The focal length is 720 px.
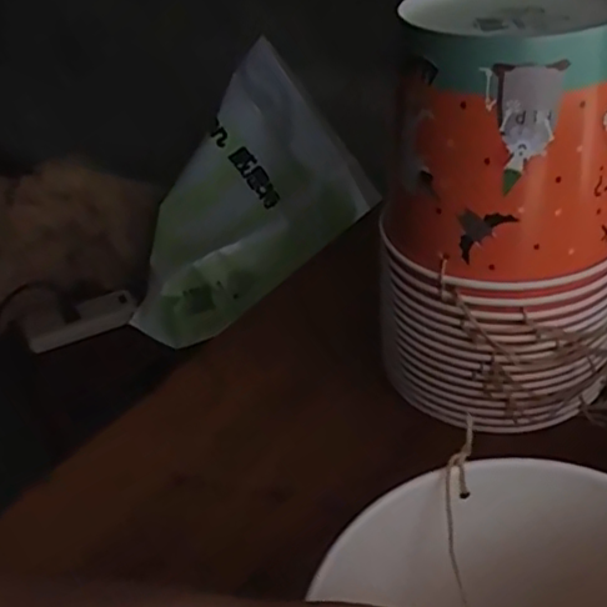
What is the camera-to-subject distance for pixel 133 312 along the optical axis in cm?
95.1

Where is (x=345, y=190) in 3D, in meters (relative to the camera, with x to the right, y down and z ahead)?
(0.048, -0.128, 0.829)

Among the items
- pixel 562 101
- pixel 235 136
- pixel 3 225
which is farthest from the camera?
pixel 3 225

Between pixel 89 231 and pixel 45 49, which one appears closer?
pixel 89 231

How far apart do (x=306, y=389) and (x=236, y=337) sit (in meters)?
0.078

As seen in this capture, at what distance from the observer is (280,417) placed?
0.526m

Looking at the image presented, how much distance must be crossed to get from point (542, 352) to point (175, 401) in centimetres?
26.7

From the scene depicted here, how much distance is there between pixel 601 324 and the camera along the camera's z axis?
17.46 inches

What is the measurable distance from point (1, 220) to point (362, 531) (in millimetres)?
861

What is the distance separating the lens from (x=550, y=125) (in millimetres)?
360

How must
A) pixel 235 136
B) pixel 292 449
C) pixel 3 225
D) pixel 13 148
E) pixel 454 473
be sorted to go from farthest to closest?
1. pixel 13 148
2. pixel 3 225
3. pixel 235 136
4. pixel 292 449
5. pixel 454 473

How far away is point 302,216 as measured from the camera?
867 millimetres

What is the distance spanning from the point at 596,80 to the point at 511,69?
4.5cm

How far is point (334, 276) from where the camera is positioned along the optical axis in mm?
625

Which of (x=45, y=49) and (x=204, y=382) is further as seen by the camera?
(x=45, y=49)

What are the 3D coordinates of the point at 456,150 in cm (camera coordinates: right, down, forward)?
(8.0, -8.0, 37.8)

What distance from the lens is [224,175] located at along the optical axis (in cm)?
91.4

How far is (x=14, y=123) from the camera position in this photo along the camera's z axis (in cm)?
137.2

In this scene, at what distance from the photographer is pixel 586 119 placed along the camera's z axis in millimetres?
364

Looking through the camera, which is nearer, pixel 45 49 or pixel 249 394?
pixel 249 394

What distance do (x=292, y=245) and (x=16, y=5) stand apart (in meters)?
0.493

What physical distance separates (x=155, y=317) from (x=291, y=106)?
1.032ft

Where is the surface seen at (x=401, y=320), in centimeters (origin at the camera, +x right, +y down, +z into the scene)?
(6.6, 1.1, 48.2)
